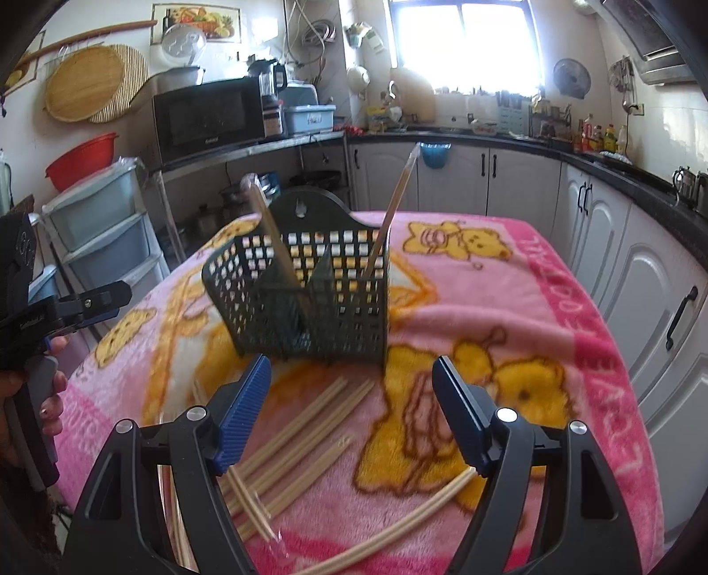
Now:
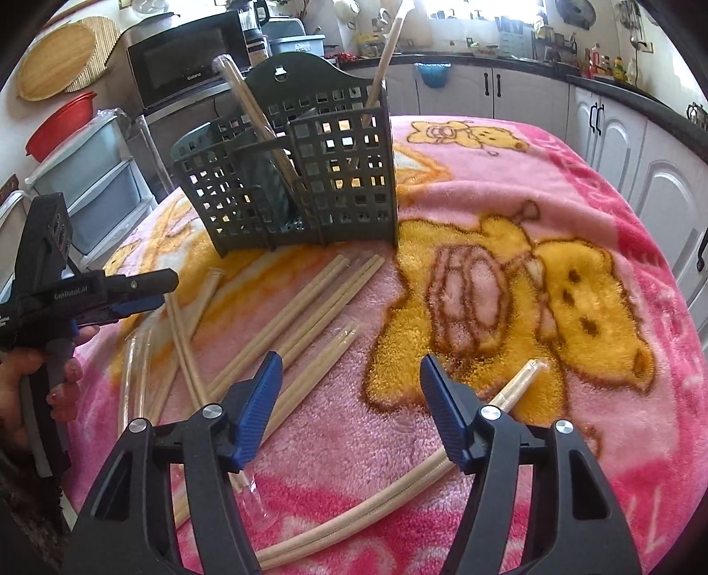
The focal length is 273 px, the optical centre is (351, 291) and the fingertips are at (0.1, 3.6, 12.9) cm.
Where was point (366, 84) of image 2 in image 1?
[372, 229]
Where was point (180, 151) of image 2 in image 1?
[210, 265]
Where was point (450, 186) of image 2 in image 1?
[434, 313]
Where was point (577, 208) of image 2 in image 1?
[541, 328]
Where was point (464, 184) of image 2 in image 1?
[446, 310]
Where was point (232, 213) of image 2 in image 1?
[249, 318]
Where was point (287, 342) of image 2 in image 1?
[299, 443]
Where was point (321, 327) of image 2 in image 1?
[325, 434]
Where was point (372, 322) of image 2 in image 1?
[362, 432]
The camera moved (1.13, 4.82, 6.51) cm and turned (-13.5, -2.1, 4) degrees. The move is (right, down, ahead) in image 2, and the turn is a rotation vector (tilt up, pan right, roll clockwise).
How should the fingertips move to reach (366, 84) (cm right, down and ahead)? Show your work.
In image 1: (372, 229)
Lens distortion: too large to triangulate
Depth ≈ 17.4 cm
Right of the camera ≈ 1.2 cm
Down from the camera ≈ -16.8 cm
Offset = (right, down, depth) - fingertips = (1.2, -16.8, 17.4) - (0.1, 3.6, 12.9) = (1.1, -20.4, 4.5) cm
Would closing now pinch that exact spot? no
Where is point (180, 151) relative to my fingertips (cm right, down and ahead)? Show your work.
In image 1: (210, 265)
Lens distortion: too large to triangulate
Depth ≈ 17.6 cm
Right of the camera ≈ -14.7 cm
Down from the camera ≈ -12.0 cm
Offset = (right, down, depth) - fingertips = (-14.7, -12.0, 17.6) - (0.1, 3.6, 12.9) = (-14.8, -15.6, 4.7) cm
Would closing now pinch that exact spot? no
